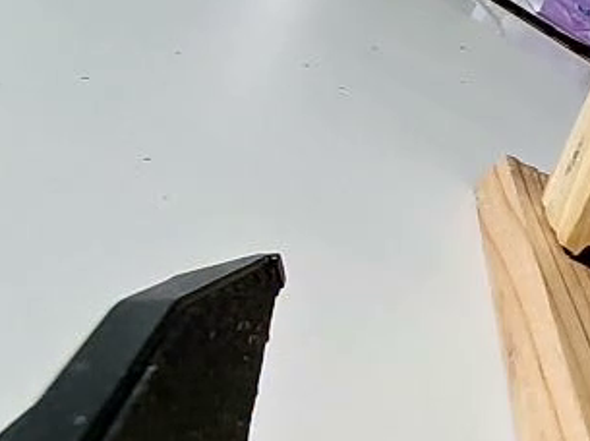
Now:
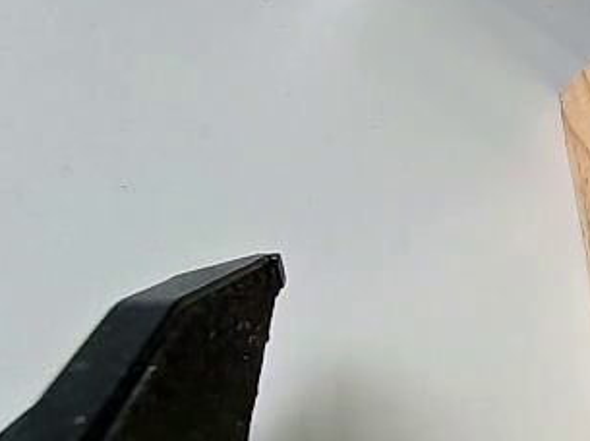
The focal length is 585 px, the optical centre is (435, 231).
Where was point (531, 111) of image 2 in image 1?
[446, 219]
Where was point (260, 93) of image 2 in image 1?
hidden
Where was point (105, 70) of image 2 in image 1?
out of view
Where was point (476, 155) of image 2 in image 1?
[388, 297]
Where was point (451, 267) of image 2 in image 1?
out of view
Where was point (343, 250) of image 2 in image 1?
out of view
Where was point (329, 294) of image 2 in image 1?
out of view
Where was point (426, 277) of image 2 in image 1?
out of view
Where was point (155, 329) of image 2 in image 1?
on the gripper
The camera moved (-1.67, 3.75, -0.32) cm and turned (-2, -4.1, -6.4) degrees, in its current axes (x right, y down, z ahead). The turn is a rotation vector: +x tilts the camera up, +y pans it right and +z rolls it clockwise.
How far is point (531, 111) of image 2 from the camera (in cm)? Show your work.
Match in image 1: (446, 219)
Lens distortion: small
Without the rotation = (446, 219) rotated by (2, 4.1, 6.4) degrees = (490, 202)
Disparity in y = 202 - 111 = 91 px
Pixels from centre = 202 - 231 = -29 px
Depth = (focal length * move down - pixels from centre * move ahead) / disparity = (585 * 3.75 - (-29) * (-0.32)) / 91 = (2193.75 - 9.28) / 91 = 2184.47 / 91 = 24.0 cm
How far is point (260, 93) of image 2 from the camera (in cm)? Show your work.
Match in image 1: hidden, so can't triangulate
Depth: about 14.6 cm
